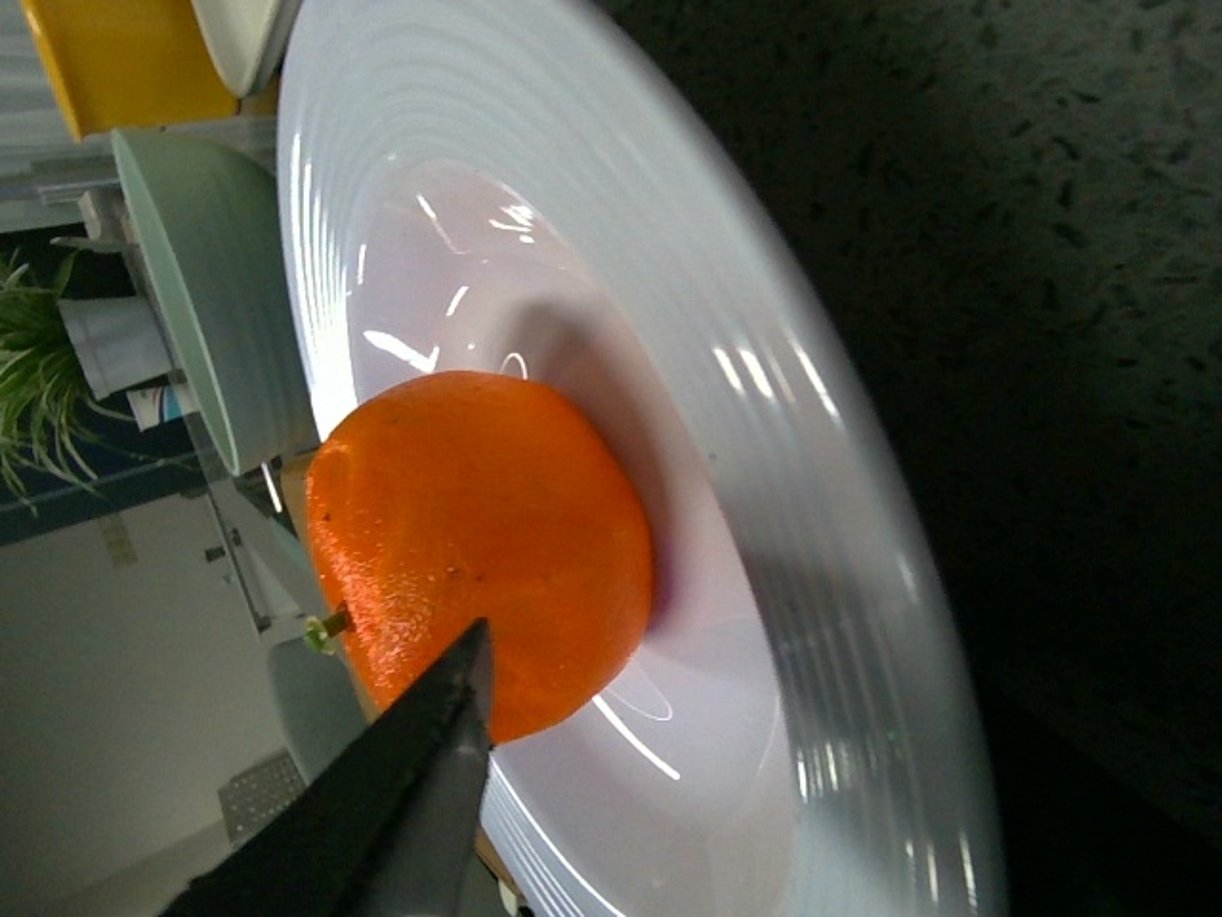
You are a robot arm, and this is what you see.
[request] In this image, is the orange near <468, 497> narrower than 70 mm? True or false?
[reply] True.
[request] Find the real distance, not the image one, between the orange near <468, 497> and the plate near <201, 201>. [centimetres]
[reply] 19.2 cm.
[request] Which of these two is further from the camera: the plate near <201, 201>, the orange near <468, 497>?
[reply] The plate.
